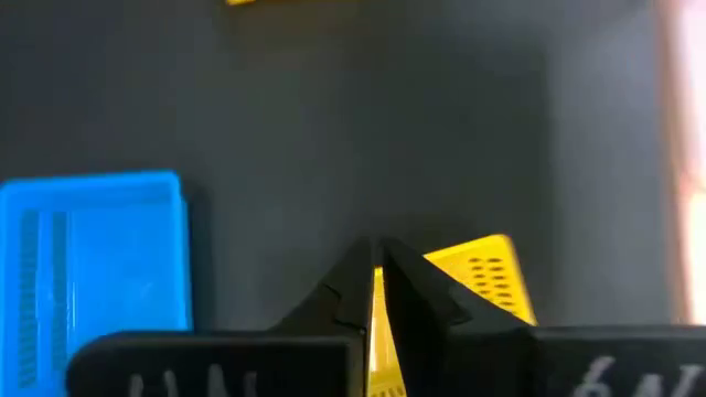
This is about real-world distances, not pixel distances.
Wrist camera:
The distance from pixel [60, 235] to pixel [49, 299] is 1.9 inches.
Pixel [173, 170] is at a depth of 12.3 inches.
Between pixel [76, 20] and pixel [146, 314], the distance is 10.6 inches.
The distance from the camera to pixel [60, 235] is 10.9 inches.
